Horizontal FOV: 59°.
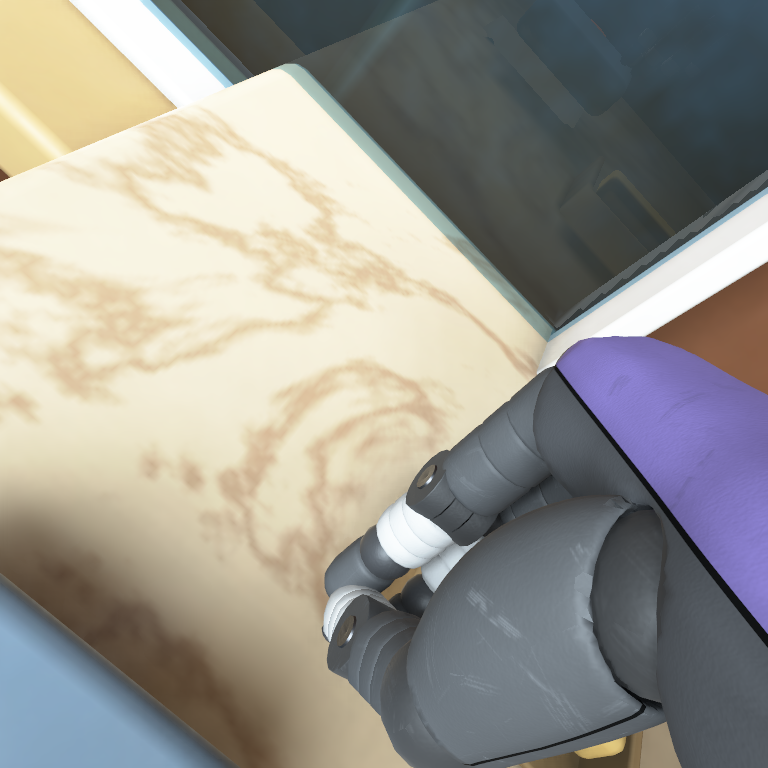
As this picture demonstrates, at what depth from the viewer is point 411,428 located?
372 mm

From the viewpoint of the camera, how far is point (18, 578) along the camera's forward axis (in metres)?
0.220

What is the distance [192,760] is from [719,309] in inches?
19.67

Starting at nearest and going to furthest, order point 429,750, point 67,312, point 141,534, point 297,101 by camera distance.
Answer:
point 429,750, point 141,534, point 67,312, point 297,101

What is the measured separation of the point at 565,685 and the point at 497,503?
2.54 inches

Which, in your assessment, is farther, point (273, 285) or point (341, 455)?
point (273, 285)

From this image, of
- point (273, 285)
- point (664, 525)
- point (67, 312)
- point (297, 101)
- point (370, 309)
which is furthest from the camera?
point (297, 101)

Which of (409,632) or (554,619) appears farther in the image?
(409,632)

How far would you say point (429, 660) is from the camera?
3.83 inches

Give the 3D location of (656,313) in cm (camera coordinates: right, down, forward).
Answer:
(16.8, -4.4, 42.2)

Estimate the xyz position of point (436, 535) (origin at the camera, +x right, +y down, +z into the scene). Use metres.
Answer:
(0.012, 0.034, 0.151)

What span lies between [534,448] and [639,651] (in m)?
0.062

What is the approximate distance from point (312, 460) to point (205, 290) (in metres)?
0.097

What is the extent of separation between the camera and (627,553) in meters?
0.078

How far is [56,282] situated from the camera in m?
0.281

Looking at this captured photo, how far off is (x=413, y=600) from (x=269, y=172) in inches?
12.11

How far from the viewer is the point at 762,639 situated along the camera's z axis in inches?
2.28

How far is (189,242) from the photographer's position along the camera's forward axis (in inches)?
13.28

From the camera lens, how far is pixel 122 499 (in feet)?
0.832

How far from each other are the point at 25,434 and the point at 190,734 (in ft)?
0.435

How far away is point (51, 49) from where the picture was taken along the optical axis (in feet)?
1.381

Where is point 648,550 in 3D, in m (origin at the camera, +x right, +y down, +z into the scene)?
(0.030, 0.019, 0.077)

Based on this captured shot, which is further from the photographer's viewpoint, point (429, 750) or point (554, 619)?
point (429, 750)
